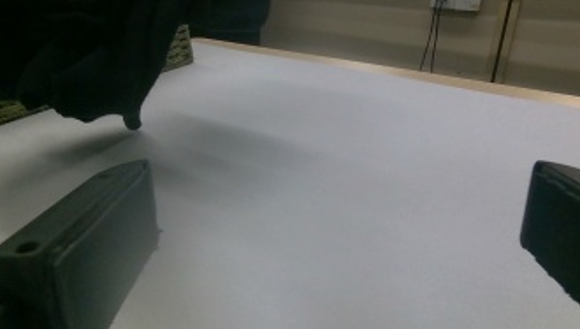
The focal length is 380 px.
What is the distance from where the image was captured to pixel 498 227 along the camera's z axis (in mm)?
225

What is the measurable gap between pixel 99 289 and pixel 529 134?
35.4 cm

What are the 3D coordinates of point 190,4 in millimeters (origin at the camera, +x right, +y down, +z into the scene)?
(-59, -95, 223)

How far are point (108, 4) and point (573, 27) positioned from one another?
1.45 m

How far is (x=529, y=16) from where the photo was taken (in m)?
1.23

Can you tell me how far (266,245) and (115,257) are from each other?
0.15 m

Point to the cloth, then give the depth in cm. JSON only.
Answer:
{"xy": [108, 23], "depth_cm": 22.6}

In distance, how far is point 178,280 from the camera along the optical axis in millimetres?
199

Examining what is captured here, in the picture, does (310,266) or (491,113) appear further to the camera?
(491,113)

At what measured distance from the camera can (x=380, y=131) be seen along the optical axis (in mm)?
337

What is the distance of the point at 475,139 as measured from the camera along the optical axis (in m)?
0.32

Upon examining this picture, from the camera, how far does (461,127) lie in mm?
338

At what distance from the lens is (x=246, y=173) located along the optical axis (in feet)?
0.94

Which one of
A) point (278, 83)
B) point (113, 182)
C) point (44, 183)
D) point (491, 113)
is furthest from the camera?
point (278, 83)

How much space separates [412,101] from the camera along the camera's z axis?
395 mm

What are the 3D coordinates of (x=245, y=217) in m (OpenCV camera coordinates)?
(-0.028, 0.033, 0.241)

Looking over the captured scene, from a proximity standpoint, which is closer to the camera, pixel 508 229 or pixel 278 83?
pixel 508 229

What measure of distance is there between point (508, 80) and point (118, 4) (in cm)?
146.3
